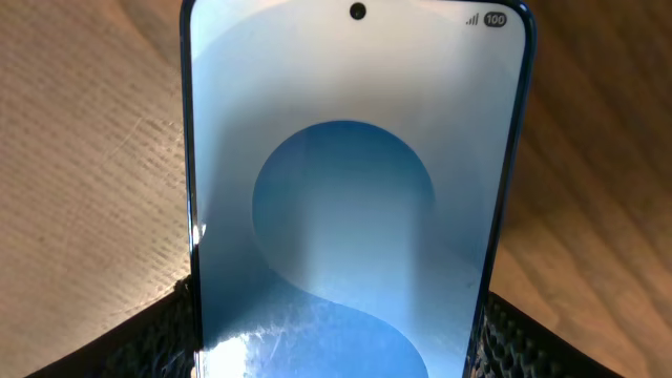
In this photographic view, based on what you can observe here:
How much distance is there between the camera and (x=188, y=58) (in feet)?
0.227

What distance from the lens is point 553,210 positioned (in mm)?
109

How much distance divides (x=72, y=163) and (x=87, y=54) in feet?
0.115

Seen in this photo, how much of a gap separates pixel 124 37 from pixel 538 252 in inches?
5.65

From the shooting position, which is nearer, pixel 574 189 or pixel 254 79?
pixel 254 79

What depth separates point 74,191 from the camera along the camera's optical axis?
111mm

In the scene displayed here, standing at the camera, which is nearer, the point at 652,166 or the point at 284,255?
the point at 284,255

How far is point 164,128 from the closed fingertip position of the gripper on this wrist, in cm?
7.3

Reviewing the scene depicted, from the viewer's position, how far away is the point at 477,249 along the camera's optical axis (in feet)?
0.257

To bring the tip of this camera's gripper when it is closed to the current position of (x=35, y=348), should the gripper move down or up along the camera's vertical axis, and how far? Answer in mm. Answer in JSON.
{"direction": "down", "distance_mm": 32}

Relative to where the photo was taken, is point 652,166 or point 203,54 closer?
point 203,54

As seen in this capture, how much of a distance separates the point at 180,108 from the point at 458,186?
3.15 inches

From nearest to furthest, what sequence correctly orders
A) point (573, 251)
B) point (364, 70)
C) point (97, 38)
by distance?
1. point (364, 70)
2. point (97, 38)
3. point (573, 251)

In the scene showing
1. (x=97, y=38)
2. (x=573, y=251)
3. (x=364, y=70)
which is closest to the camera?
(x=364, y=70)

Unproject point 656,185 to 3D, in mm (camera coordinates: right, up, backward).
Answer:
(99, 1, -105)

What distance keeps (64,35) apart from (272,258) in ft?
0.277

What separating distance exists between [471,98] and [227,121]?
0.166 feet

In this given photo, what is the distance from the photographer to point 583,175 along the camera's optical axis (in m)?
0.105

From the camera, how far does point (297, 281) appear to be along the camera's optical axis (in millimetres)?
80

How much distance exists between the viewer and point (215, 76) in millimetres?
69

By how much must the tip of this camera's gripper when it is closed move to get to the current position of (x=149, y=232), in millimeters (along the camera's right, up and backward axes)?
(-64, 19, -21)

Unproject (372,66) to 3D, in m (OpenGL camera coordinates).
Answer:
(0.007, 0.024, -0.068)

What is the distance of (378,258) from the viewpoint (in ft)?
0.256

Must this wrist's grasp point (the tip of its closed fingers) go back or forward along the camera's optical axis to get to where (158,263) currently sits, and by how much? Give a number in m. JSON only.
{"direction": "forward", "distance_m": 0.026}

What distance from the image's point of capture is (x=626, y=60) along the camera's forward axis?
0.091 m

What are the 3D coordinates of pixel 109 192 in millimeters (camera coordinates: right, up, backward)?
(-75, -1, -111)

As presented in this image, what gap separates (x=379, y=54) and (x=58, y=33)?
0.090m
